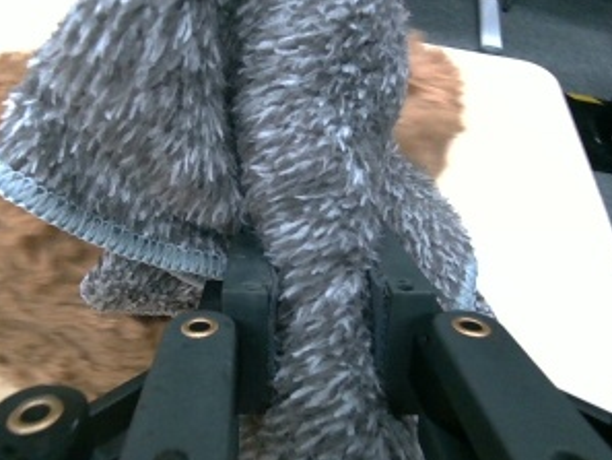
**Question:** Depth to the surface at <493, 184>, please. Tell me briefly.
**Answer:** Maybe 0.304 m.

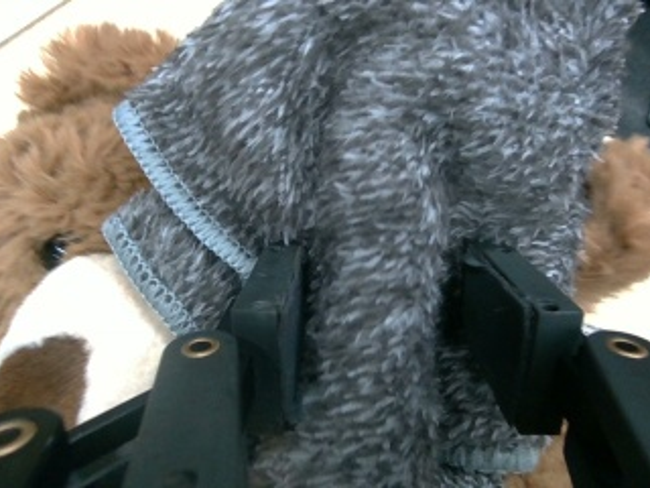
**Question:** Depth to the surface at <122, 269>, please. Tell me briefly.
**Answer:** Maybe 0.105 m.

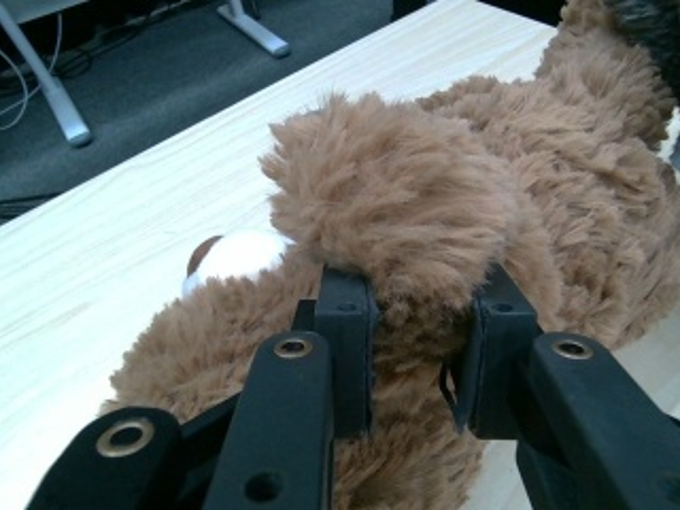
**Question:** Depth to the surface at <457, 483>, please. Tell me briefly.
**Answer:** Maybe 0.111 m.

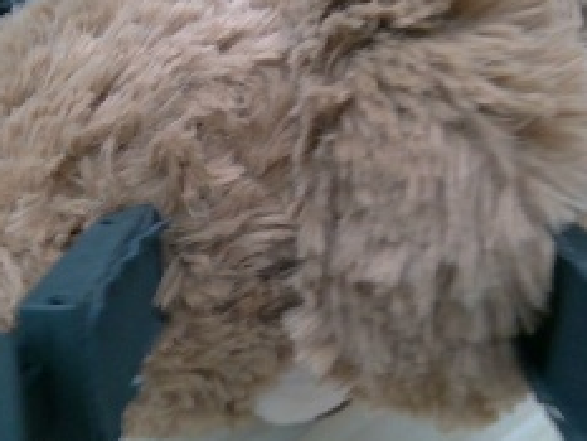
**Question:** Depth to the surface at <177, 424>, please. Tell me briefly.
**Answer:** Maybe 0.123 m.

